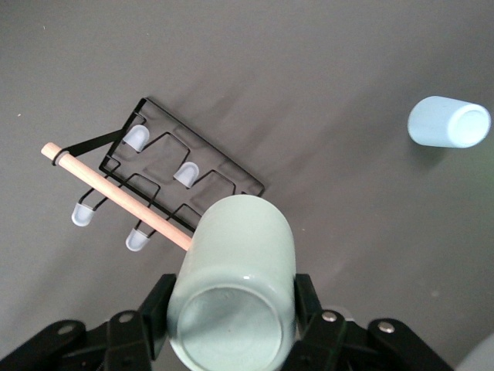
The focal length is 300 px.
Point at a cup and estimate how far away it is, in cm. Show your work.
Position in the image: (441, 121)
Edges: (446, 146), (451, 99)
Apparent size = sqrt((451 - 446)^2 + (146 - 99)^2) = 47 px
Real size: about 6.4 cm
Depth = focal length * real size / apparent size = 300 * 6.4 / 47 = 40.9 cm
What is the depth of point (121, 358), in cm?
8.5
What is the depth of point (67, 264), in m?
0.501
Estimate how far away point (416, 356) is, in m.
0.090
